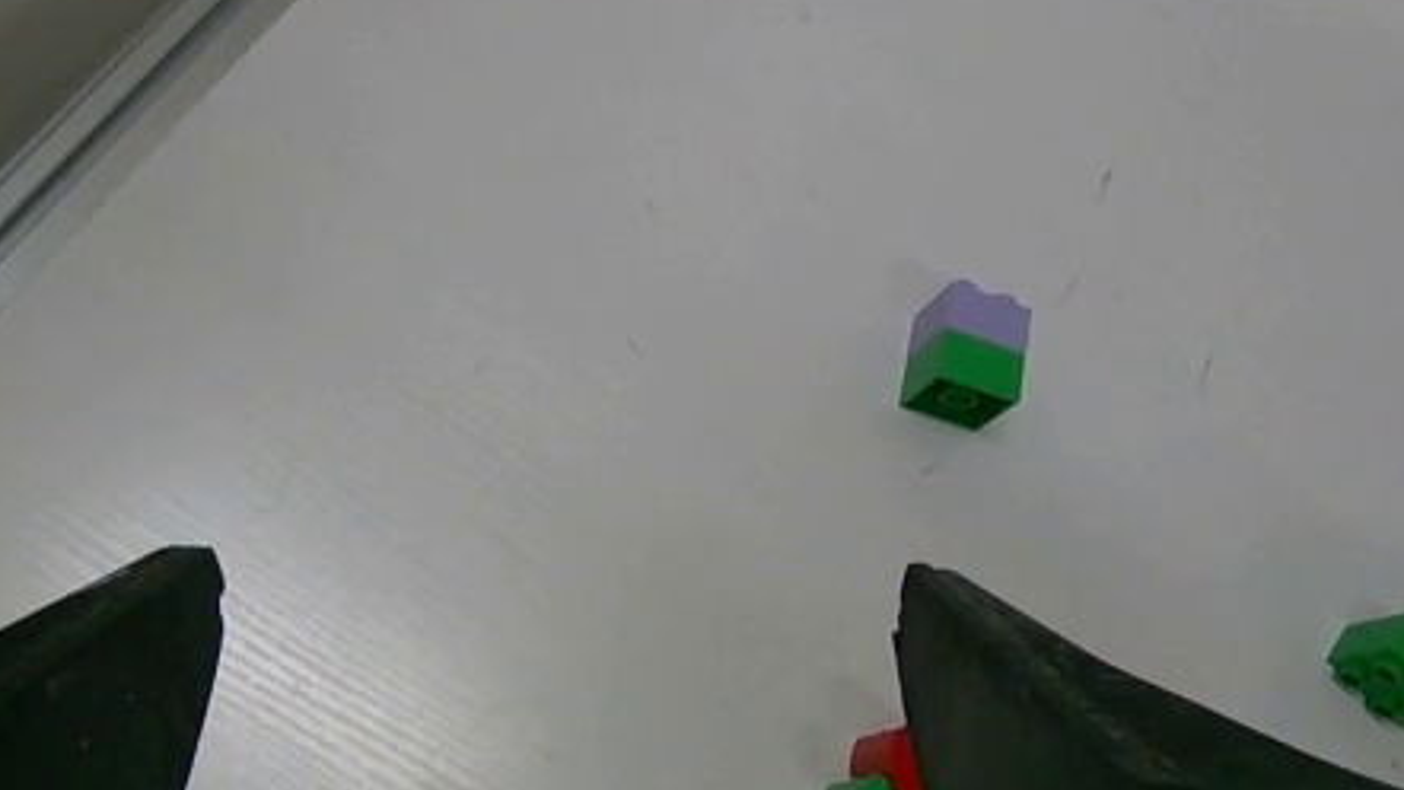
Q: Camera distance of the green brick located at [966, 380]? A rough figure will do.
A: Estimated at 43 cm.
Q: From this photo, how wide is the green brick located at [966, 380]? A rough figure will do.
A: It's about 4 cm across.
